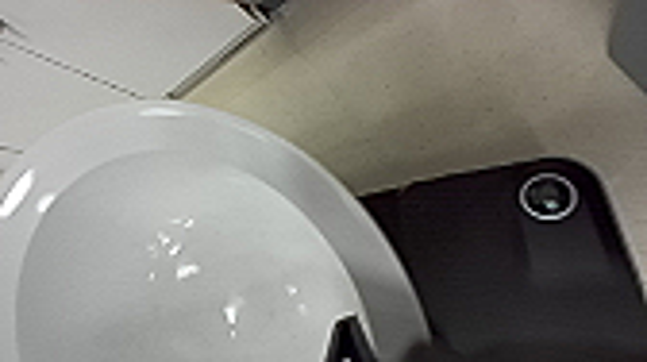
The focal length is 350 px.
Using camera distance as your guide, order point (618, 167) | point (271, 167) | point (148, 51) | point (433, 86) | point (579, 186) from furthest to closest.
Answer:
point (148, 51) → point (433, 86) → point (618, 167) → point (579, 186) → point (271, 167)

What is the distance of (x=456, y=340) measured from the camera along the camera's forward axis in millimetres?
400

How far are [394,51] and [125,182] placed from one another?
0.786 meters

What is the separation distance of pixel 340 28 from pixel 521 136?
545 millimetres

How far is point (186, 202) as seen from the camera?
199 millimetres

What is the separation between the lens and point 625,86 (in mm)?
609

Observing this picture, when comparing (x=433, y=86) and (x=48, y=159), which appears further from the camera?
(x=433, y=86)

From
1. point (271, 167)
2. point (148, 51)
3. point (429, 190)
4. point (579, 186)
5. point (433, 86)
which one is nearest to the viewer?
point (271, 167)

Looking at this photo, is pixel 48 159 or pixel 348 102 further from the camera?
pixel 348 102

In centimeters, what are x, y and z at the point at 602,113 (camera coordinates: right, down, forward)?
(49.8, -12.0, 61.8)

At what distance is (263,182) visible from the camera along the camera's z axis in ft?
0.620

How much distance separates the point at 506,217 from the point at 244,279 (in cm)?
33.0

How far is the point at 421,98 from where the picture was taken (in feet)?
2.622

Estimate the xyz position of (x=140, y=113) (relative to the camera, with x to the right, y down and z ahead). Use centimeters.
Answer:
(-9.7, -3.6, 18.5)

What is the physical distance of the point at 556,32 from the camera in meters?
0.685

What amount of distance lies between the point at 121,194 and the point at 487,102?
72.3 centimetres

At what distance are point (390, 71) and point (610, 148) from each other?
1.527 feet

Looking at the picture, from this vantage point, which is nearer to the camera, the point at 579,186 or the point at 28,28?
the point at 579,186

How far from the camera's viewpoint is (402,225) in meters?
0.466

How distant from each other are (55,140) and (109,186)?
37 mm

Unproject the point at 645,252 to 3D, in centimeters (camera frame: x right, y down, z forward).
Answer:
(50.4, 11.2, 54.3)

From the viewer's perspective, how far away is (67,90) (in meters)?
1.065

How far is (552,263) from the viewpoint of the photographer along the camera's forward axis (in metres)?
0.372
